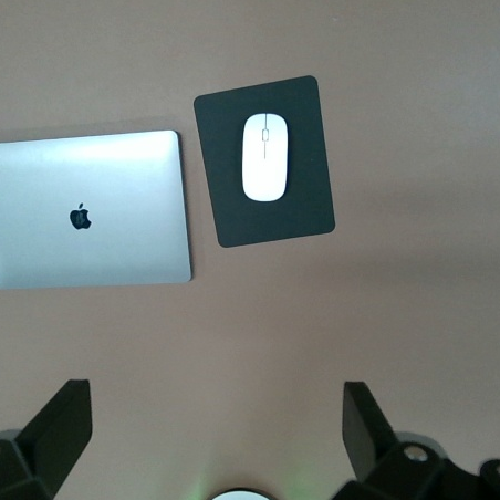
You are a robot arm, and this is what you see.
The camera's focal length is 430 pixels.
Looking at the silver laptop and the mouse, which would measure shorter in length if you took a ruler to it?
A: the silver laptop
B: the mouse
B
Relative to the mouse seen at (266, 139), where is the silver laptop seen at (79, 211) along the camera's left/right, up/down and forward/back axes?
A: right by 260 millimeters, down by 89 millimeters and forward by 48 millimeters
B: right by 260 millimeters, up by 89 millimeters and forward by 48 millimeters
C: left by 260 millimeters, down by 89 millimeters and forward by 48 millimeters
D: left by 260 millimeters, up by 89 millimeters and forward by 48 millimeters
C
